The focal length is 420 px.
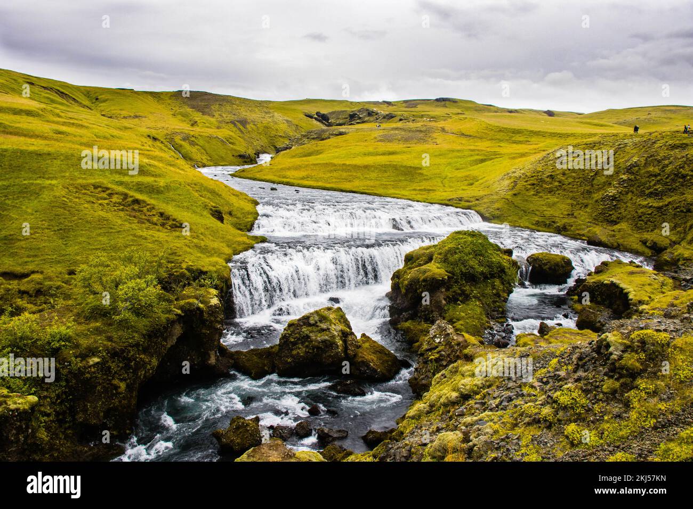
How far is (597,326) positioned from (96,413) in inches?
1224

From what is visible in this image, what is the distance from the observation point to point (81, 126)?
69125 mm

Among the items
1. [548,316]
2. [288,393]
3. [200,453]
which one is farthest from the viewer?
[548,316]

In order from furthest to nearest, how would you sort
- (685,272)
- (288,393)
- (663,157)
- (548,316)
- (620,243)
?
1. (663,157)
2. (620,243)
3. (685,272)
4. (548,316)
5. (288,393)

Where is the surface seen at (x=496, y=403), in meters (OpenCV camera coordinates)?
(4.68, 4.67, 13.14)

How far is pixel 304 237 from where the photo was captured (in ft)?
165

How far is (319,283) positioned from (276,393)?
16.9 meters

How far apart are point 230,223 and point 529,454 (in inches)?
1799

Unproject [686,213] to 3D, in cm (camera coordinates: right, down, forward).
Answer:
(4474, -537, 5522)

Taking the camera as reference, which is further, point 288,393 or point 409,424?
point 288,393

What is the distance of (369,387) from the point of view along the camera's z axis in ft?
81.4

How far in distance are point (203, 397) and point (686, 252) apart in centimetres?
5227

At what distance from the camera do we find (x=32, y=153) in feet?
146

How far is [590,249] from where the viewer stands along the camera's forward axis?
5119cm

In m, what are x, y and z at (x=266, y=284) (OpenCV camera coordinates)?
(-7.13, 2.68, 37.28)

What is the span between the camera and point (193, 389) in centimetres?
2436

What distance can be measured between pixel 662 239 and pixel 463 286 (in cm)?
3701

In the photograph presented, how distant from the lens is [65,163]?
44.9 m

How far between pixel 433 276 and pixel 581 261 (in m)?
25.6

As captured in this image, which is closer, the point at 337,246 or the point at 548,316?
the point at 548,316

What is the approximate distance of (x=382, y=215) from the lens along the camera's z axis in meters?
61.2

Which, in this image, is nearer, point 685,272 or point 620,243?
point 685,272
